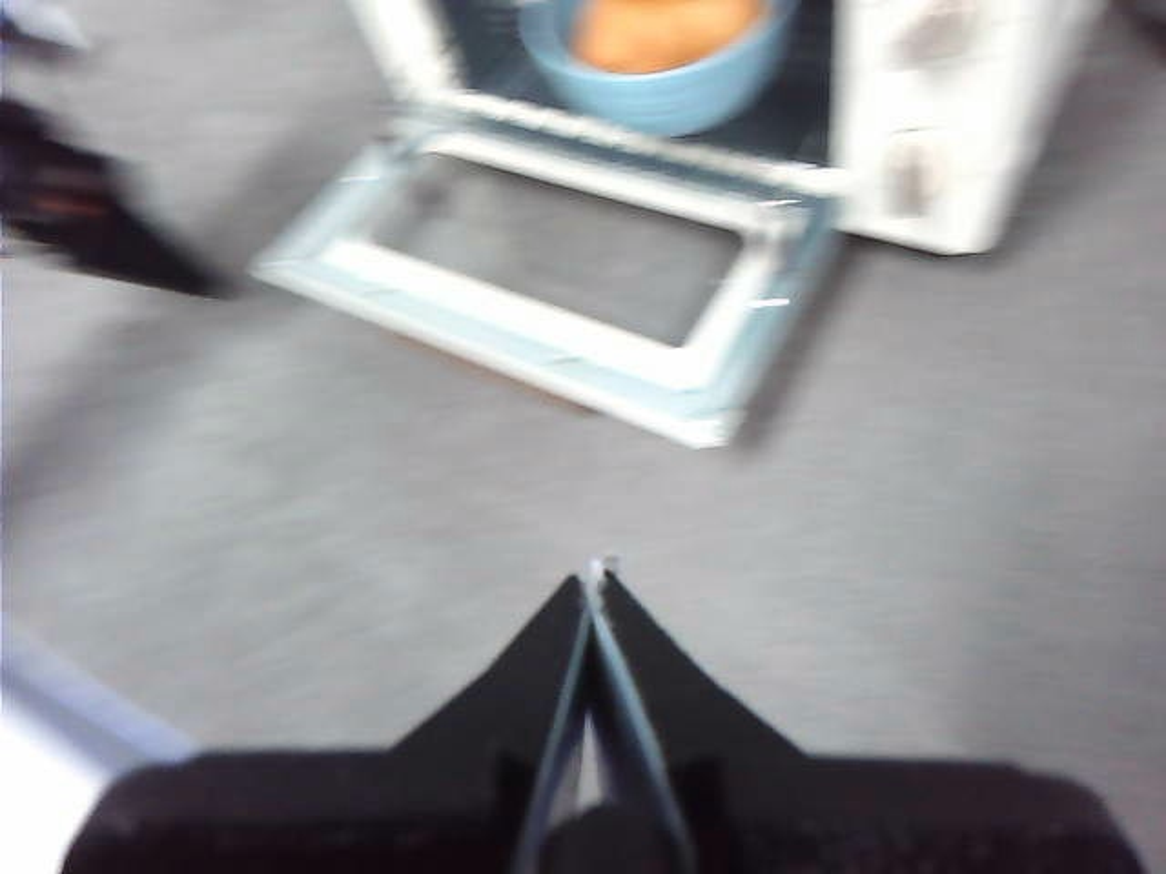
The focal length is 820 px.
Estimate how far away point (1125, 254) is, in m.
0.425
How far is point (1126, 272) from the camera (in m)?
0.420
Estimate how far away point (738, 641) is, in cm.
35.9
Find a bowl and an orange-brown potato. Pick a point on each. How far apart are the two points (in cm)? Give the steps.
Bowl: pixel (667, 90), depth ≈ 36.5 cm
Orange-brown potato: pixel (667, 28), depth ≈ 36.9 cm
Offset in the image plane ≈ 2.9 cm
Depth offset = 36.9 - 36.5 = 0.4 cm
Total distance = sqrt(offset in the image plane^2 + depth offset^2) = sqrt(2.9^2 + 0.4^2) = 2.9 cm
